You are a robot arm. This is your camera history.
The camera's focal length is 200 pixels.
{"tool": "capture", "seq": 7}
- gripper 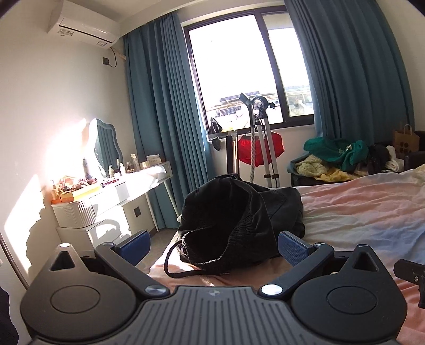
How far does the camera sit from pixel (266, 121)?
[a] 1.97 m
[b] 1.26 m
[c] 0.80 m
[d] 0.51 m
[b]

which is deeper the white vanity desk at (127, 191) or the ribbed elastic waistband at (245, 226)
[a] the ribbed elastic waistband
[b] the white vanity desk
[b]

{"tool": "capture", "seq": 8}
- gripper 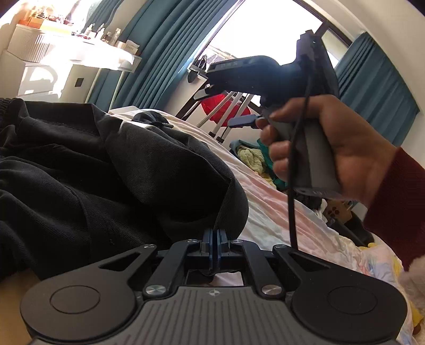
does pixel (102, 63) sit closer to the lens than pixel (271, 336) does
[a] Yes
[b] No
[b]

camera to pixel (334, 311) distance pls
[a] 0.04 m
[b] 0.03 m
[a]

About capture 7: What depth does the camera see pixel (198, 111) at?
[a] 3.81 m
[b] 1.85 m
[b]

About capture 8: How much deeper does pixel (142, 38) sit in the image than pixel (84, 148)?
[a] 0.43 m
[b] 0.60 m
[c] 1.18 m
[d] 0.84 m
[c]

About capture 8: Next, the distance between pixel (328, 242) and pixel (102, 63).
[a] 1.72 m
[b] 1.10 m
[a]

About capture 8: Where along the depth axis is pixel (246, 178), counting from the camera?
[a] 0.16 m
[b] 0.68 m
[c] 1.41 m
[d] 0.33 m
[b]

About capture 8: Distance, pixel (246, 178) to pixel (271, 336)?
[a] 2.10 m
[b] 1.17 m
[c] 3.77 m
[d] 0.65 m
[d]

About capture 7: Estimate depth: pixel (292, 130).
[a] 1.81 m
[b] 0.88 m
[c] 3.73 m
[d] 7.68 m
[a]

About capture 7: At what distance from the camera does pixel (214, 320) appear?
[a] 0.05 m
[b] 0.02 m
[a]

